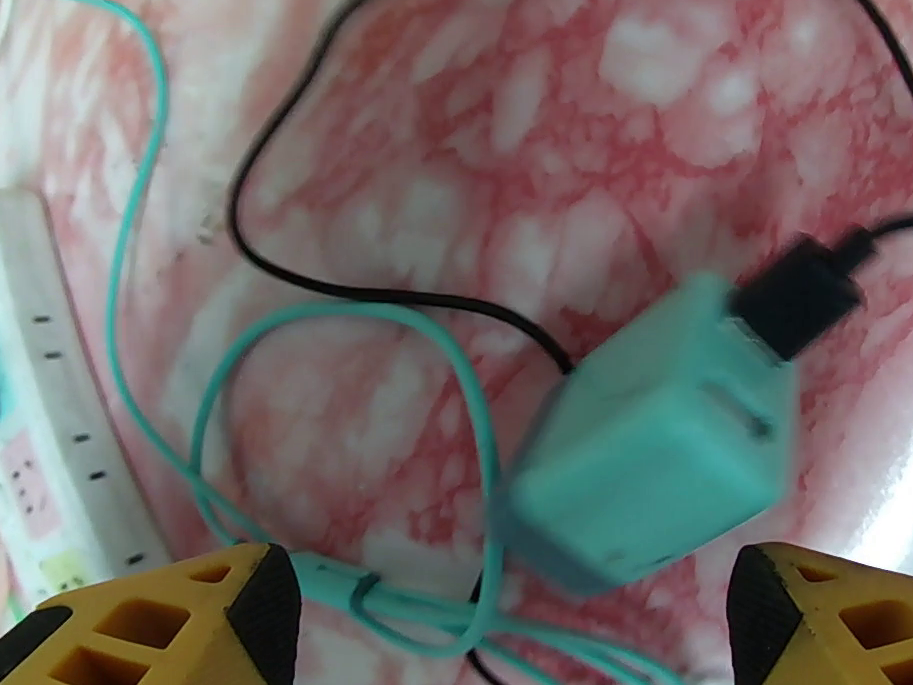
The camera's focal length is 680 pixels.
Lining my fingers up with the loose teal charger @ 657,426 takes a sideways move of 24 millimetres to the right.
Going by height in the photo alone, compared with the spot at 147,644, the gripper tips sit higher.
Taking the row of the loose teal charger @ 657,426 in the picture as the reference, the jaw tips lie below it.
